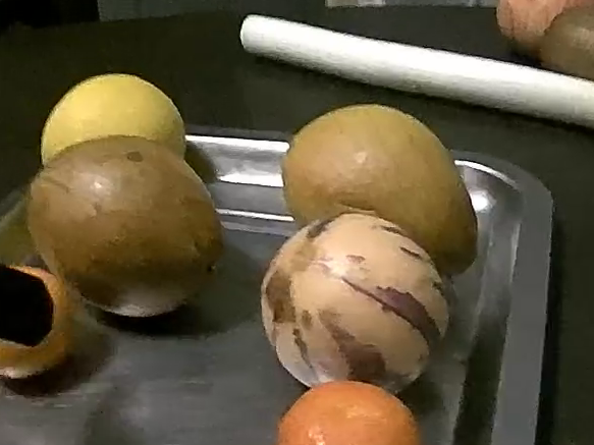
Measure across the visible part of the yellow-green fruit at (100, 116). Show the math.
Actual size ≈ 5.3 cm
Endpoints: (45, 121), (179, 111)
Size in the image = √((179 - 45)² + (121 - 111)²) = 134 px
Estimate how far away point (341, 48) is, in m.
0.393
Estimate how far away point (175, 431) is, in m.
0.213
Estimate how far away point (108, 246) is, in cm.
22.2
